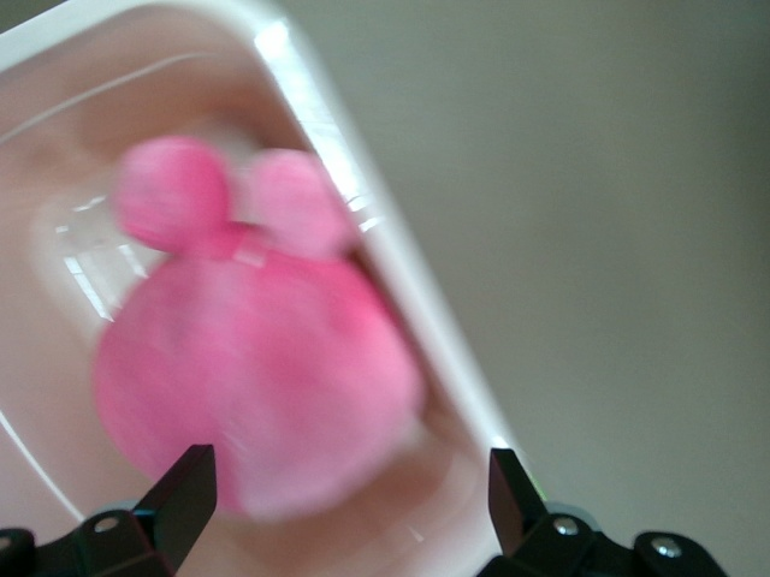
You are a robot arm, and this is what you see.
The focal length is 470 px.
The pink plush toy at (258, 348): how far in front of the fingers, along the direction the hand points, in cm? 4.9 cm
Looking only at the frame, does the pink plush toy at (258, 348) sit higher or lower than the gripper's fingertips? higher
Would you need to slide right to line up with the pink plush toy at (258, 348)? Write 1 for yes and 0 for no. 0
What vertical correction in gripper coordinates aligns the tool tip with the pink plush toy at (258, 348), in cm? up by 2.8 cm
